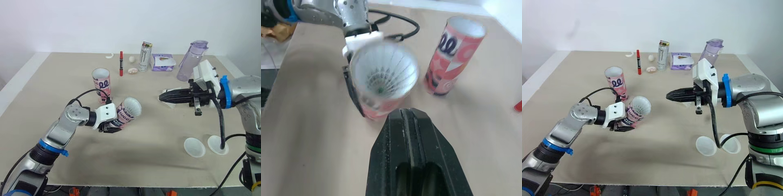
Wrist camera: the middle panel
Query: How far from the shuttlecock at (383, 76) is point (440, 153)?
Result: They're about 15.7 cm apart.
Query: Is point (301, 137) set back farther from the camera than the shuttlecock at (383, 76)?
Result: yep
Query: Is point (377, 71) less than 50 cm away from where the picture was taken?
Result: yep
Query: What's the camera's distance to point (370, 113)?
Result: Somewhere near 22.5 cm.
